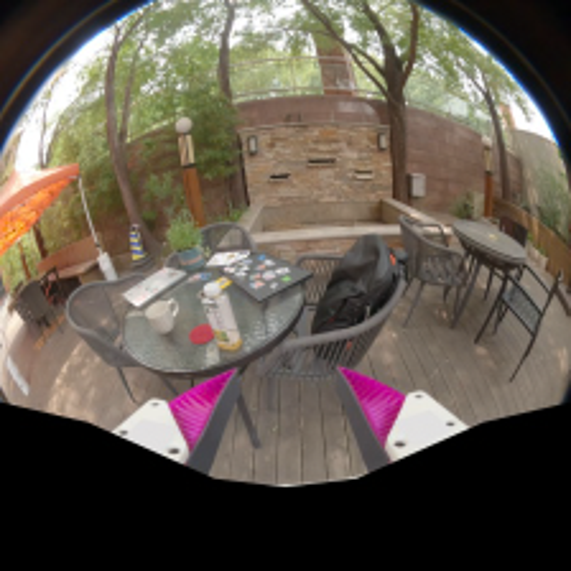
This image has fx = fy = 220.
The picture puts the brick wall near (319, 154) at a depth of three hundred nine centimetres.
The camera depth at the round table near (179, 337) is sixty-four centimetres.
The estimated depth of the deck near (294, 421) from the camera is one hundred one centimetres.
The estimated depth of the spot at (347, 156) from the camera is three hundred nine centimetres.
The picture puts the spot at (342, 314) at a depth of seventy-two centimetres.
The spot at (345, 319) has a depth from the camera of seventy-two centimetres.
